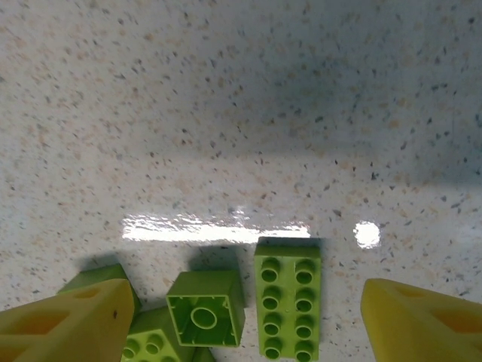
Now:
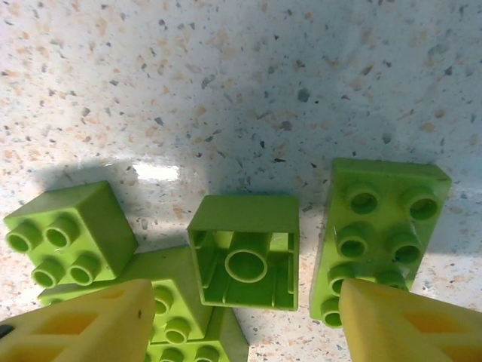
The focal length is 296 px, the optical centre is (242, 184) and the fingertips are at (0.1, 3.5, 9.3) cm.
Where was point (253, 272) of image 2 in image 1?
[209, 322]
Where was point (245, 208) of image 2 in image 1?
[202, 280]
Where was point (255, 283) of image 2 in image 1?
[211, 329]
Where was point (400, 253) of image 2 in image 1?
[299, 305]
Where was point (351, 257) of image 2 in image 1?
[271, 309]
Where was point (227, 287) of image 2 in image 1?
[196, 333]
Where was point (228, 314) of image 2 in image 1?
[205, 355]
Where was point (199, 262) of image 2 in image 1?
[175, 316]
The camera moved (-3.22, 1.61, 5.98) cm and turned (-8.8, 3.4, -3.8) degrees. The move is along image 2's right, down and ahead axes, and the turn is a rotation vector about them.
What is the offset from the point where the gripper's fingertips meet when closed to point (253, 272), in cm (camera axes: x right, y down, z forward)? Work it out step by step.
Same point in image 1: (209, 322)
Lens distortion: small
With the camera's turn undone = (209, 322) rotated by (8.8, -3.4, 3.8) degrees = (186, 268)
Disparity in x = 186 - 253 = -67 px
Pixels from centre = 186 - 242 = -56 px
Depth = (focal length * move right - pixels from centre * move ahead) / disparity = (296 * (-3.22) - (-56) * 5.98) / (-67) = (-953.12 - (-334.88)) / (-67) = -618.24 / (-67) = 9.2 cm
Right of the camera = (x - centre x) * depth / focal length = (253 - 242) * 9.2 / 296 = 0.3 cm
Down from the camera = (y - centre y) * depth / focal length = (272 - 184) * 9.2 / 296 = 2.7 cm
Offset = (right, down, depth) - fingertips = (0.3, 2.7, 9.2) - (0.1, 3.5, 9.3) = (0.2, -0.8, -0.1) cm
Would closing now pinch that exact spot? yes
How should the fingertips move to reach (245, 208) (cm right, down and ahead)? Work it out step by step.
Same point in image 1: (202, 280)
Lens distortion: small
With the camera's turn undone = (202, 280) rotated by (8.8, -3.4, 3.8) degrees = (181, 229)
Disparity in x = 181 - 245 = -64 px
Pixels from centre = 181 - 242 = -61 px
Depth = (focal length * move right - pixels from centre * move ahead) / disparity = (296 * (-3.22) - (-61) * 5.98) / (-64) = (-953.12 - (-364.78)) / (-64) = -588.34 / (-64) = 9.2 cm
Right of the camera = (x - centre x) * depth / focal length = (245 - 242) * 9.2 / 296 = 0.1 cm
Down from the camera = (y - centre y) * depth / focal length = (208 - 184) * 9.2 / 296 = 0.7 cm
Offset = (right, down, depth) - fingertips = (0.1, 0.7, 9.2) - (0.1, 3.5, 9.3) = (0.0, -2.8, -0.1) cm
Would closing now pinch that exact spot? no
